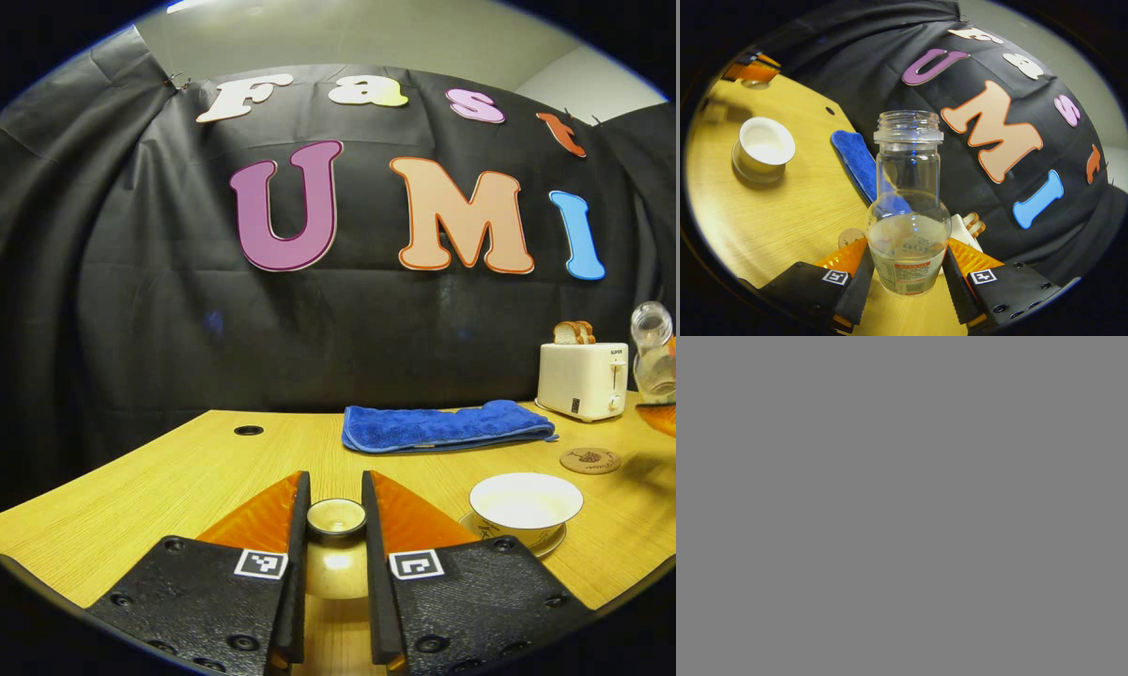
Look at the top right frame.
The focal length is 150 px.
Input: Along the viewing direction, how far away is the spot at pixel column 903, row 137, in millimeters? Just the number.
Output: 82
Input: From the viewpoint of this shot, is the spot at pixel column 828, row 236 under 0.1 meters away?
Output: no
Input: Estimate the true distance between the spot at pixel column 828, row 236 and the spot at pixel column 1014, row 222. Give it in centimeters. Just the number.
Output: 62.2
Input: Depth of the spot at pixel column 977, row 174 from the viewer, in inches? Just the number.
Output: 19.0
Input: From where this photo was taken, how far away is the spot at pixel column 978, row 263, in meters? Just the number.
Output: 0.077
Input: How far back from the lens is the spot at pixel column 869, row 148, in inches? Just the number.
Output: 24.4
